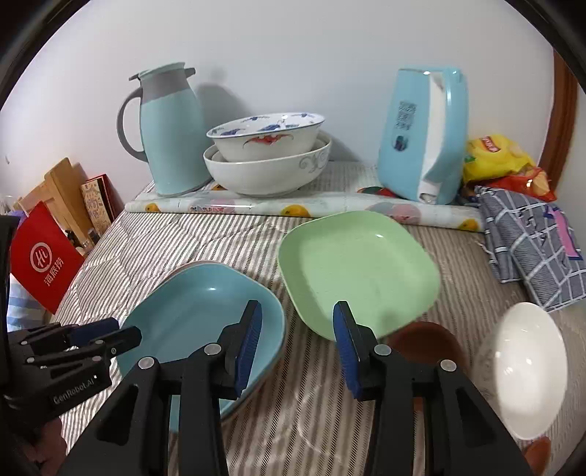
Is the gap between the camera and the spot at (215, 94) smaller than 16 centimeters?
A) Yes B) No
B
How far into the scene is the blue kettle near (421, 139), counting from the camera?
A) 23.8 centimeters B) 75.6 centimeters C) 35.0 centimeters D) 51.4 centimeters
A
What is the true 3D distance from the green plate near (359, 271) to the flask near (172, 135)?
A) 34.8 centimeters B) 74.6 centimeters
A
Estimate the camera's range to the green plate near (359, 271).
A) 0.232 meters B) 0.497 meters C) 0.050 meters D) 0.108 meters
A
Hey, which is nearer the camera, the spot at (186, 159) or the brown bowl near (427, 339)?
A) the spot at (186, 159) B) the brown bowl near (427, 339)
B
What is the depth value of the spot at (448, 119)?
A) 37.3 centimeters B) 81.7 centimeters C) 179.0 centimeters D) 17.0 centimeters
D
